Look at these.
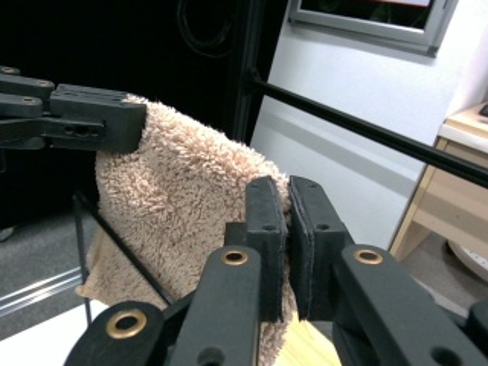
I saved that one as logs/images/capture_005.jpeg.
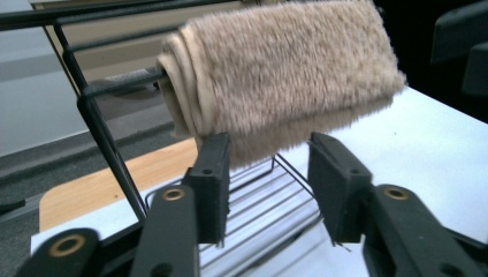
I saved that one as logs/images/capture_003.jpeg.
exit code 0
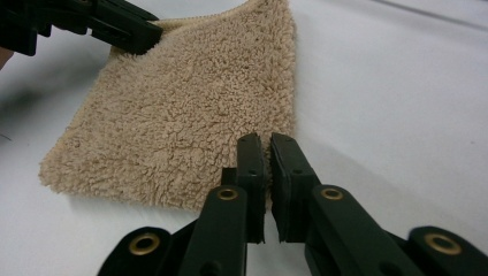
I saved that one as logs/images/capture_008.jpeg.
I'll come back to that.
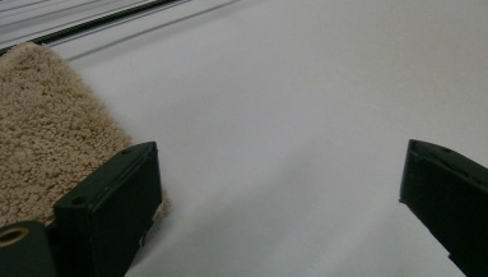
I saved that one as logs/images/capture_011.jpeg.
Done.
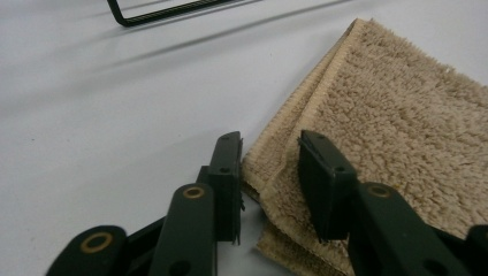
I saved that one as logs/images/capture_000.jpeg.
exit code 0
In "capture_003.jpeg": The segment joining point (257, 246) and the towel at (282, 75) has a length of 256 mm.
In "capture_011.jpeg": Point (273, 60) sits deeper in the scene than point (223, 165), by 53 mm.
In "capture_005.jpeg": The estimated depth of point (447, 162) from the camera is 826 mm.
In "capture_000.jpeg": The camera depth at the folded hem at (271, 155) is 96 mm.
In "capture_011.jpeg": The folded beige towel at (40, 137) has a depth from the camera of 131 mm.
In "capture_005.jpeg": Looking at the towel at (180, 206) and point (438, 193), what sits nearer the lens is the towel at (180, 206).
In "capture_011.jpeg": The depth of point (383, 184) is 148 mm.
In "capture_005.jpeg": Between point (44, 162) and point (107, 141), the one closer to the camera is point (107, 141).
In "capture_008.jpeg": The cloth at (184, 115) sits 121 mm from the camera.
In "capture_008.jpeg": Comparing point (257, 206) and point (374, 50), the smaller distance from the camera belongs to point (257, 206).
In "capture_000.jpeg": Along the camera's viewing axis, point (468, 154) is 107 mm out.
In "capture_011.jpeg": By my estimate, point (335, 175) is 149 mm from the camera.
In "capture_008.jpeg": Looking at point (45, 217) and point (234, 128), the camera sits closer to point (234, 128).
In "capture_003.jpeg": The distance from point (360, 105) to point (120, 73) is 1331 mm.
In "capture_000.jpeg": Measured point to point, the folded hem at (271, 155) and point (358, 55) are 83 mm apart.
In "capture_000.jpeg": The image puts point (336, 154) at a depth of 78 mm.
